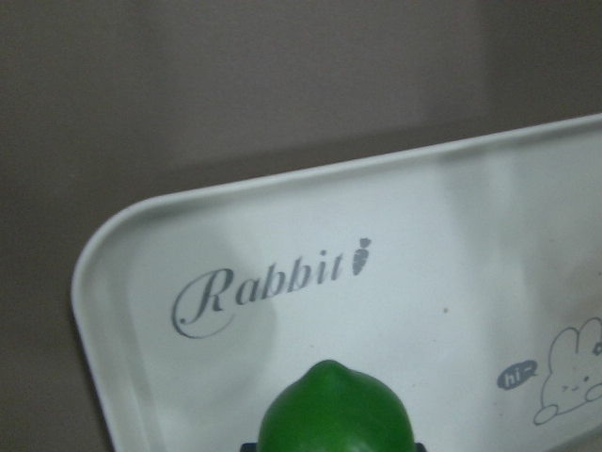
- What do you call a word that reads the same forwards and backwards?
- It's called a palindrome.
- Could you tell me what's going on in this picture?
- A white tray with rounded corners rests on a dark grayish-brown surface, and its decoration includes lettering and a small line drawing. At the bottom of the view is a rounded green object with a pointed tip, partly cut off by the edge of the photo.
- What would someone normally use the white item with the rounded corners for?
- A tray like that is normally used for holding, serving or carrying food and small items.
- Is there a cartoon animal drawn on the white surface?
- Yes, a simple line-drawn bunny appears near the right edge.
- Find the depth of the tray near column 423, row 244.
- 0.205 metres
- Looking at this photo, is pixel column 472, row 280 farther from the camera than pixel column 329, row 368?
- yes
